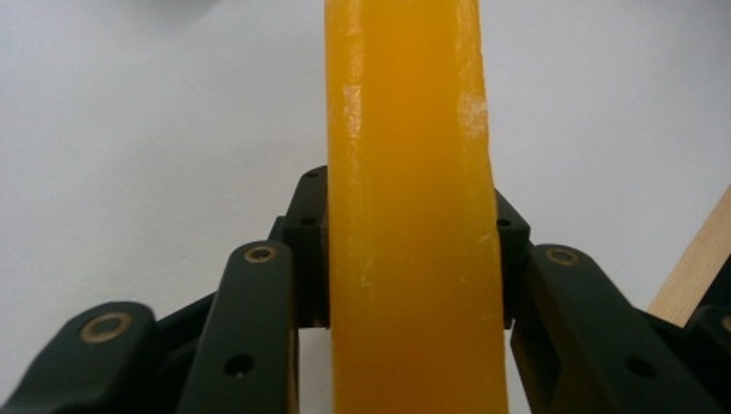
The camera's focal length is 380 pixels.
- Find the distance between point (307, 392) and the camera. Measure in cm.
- 14.2 centimeters.
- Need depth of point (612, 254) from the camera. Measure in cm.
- 16.8 centimeters.
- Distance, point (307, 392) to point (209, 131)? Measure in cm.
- 11.3 centimeters.
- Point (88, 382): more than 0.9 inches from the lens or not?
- Yes.
